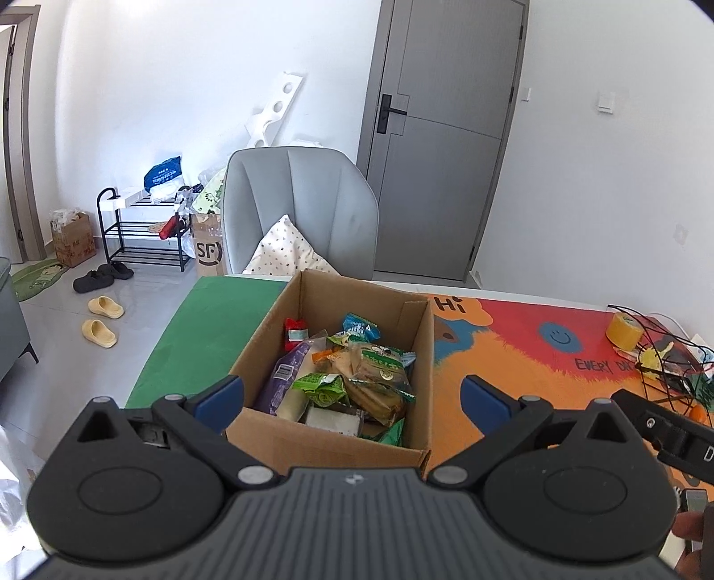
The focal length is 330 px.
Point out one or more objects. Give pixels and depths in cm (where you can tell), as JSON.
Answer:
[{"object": "black wire basket", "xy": [670, 370]}, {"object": "spotted cushion", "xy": [286, 250], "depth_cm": 82.2}, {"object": "cardboard box", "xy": [321, 440], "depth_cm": 20.6}]

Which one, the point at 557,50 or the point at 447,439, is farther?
the point at 557,50

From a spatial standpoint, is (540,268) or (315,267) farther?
(540,268)

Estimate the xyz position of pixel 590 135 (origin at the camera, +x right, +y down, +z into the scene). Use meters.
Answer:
(0.949, -0.657, 0.957)

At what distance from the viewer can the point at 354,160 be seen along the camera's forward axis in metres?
1.715

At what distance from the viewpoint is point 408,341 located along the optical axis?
0.379 m

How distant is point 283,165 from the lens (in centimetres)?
83.1

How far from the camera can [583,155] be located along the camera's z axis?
1.018 m

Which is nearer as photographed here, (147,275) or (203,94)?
(203,94)

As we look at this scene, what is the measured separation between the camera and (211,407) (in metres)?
0.103

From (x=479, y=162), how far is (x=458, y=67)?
58.2 cm

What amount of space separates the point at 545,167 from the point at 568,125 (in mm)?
256

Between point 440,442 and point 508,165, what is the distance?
1796 millimetres

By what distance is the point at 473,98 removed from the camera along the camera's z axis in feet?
4.984

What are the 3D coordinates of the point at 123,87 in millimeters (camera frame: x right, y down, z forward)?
(-1372, -1270, 1321)

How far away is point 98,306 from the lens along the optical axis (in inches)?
53.26

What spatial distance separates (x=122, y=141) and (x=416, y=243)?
6.479 ft

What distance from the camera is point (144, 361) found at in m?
1.212
